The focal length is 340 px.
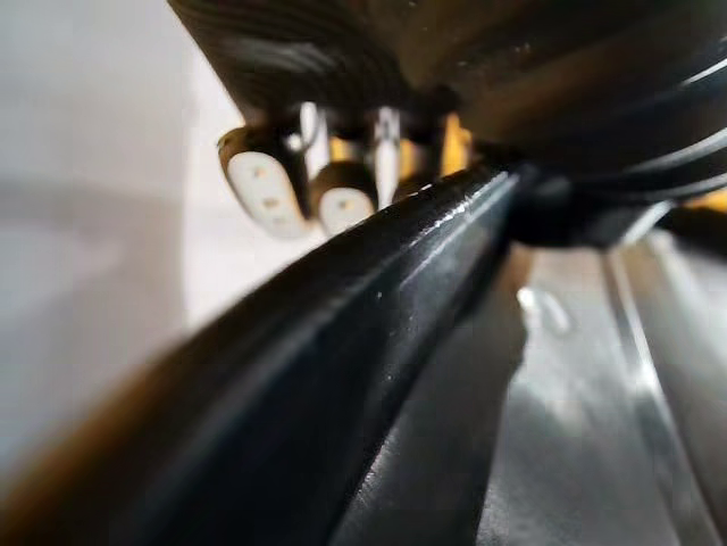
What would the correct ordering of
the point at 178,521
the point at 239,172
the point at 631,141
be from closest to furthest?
the point at 178,521 → the point at 631,141 → the point at 239,172

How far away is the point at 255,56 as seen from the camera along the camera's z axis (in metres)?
0.07

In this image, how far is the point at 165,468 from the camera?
3.2cm

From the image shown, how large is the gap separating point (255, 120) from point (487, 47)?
0.06 m

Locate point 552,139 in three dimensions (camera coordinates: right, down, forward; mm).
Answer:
(32, -25, 61)

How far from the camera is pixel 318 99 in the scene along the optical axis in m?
0.08

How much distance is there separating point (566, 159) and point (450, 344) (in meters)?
0.04

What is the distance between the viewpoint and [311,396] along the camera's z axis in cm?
4.1

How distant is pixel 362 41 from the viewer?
5.4 centimetres

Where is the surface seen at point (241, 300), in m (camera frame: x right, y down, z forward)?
(-0.016, 0.002, 0.041)

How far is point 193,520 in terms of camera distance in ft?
0.11

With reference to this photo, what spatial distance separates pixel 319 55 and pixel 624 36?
45 mm

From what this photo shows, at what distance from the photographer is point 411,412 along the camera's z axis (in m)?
0.07

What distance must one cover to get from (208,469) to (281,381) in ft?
0.03

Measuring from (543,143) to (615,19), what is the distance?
0.083 ft

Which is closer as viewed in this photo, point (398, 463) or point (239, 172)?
point (398, 463)

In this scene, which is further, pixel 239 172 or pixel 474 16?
pixel 239 172

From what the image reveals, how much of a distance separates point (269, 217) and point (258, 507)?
88 mm

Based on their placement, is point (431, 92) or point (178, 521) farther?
point (431, 92)

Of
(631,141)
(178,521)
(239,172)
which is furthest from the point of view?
(239,172)

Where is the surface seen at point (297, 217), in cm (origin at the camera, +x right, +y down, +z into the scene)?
(-2.4, -2.1, 10.8)

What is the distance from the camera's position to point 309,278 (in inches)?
1.64

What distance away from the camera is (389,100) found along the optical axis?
6.7cm
